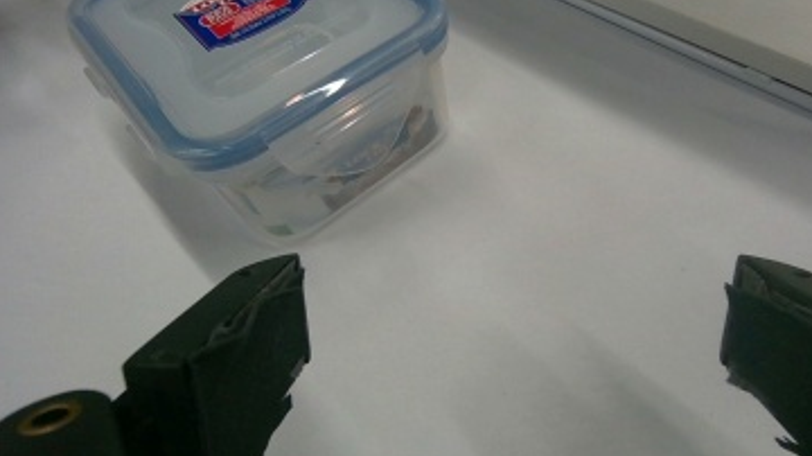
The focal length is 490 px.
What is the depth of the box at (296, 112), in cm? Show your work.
Physical size ≈ 10.1 cm
Endpoints: (122, 112), (445, 112)
Size in pixels = 445 − 122 = 323 px
Distance from the camera = focal length × physical size ÷ size in pixels = 490 × 10.1 ÷ 323 = 15.3 cm
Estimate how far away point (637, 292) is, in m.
0.15
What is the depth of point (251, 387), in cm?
7.2
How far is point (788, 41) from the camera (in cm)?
17.5
